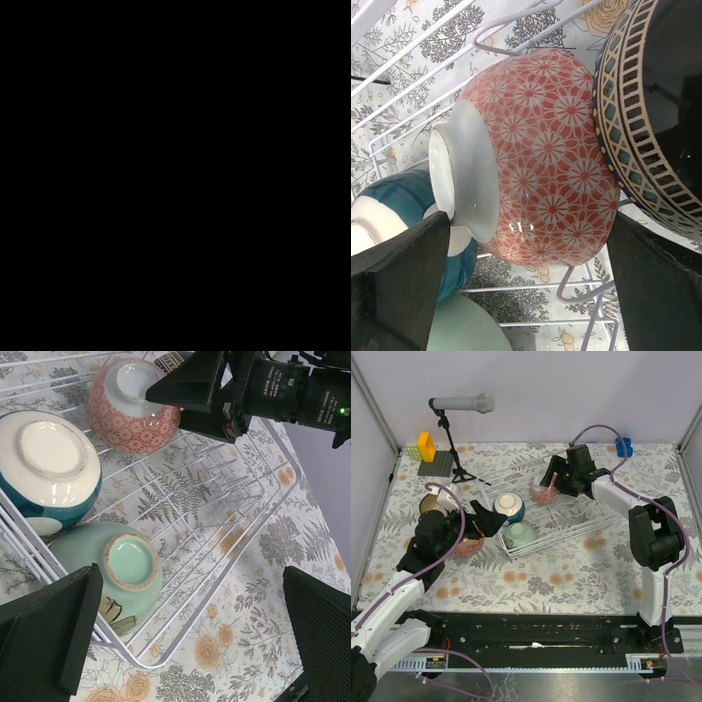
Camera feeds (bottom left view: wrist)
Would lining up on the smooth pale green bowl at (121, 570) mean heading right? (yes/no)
no
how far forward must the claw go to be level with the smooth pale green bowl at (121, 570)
6.4 cm more.
